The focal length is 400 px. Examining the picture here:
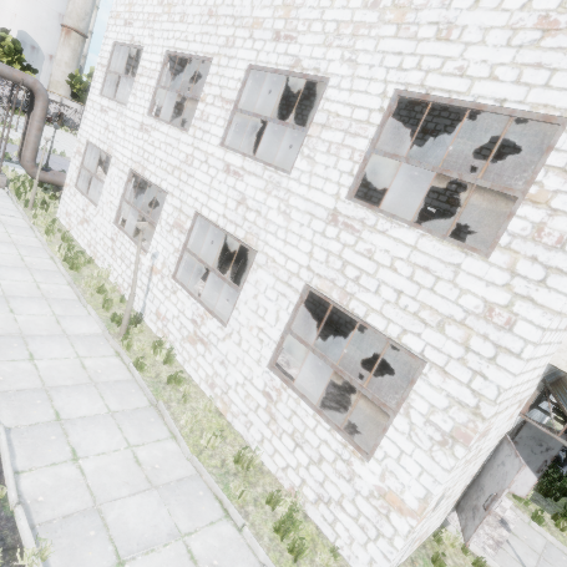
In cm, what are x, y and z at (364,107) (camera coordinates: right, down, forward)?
(154, -339, 782)

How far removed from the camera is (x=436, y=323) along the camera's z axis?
6.58 metres

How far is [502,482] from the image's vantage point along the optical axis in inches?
324

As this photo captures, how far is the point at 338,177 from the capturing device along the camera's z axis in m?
8.07

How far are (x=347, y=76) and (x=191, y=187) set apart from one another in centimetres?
523

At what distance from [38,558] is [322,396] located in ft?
26.7

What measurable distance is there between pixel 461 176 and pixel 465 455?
14.5 feet

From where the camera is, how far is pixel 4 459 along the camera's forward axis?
5963 millimetres

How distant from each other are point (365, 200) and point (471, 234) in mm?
4876

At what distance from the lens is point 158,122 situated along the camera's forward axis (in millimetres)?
12784

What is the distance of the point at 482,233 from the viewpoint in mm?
15045

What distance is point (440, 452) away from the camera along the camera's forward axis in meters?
6.37

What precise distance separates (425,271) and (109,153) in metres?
13.1

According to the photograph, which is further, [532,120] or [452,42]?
[452,42]

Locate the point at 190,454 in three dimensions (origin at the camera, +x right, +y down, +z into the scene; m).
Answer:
(-1.86, 3.37, 7.75)

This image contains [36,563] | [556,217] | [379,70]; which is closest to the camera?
[36,563]

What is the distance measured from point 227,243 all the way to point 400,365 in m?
12.6

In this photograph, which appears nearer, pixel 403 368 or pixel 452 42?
pixel 452 42

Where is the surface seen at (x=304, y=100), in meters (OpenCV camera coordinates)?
(1.07, -9.65, 21.19)

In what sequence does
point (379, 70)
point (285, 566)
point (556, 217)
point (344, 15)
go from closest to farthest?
point (556, 217)
point (285, 566)
point (379, 70)
point (344, 15)

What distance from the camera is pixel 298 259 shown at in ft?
28.0

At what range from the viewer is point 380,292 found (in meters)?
7.26

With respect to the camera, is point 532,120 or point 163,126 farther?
point 163,126
